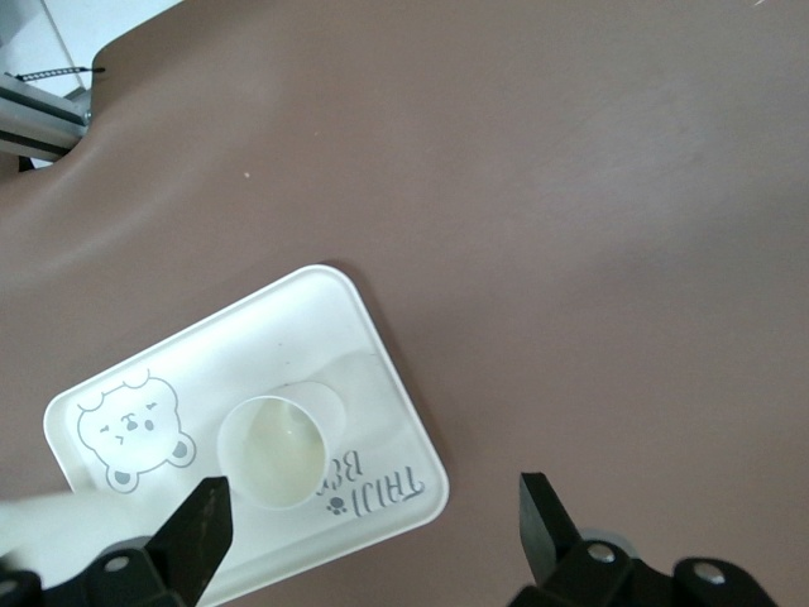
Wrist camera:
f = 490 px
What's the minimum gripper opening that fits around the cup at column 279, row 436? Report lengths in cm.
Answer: Approximately 8.8 centimeters.
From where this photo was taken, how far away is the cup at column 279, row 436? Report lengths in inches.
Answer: 15.1 inches or so.
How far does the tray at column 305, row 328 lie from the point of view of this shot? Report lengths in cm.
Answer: 39.0 centimeters from the camera.
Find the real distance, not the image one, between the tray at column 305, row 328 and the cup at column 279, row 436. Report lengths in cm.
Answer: About 8.7 centimeters, straight-line.
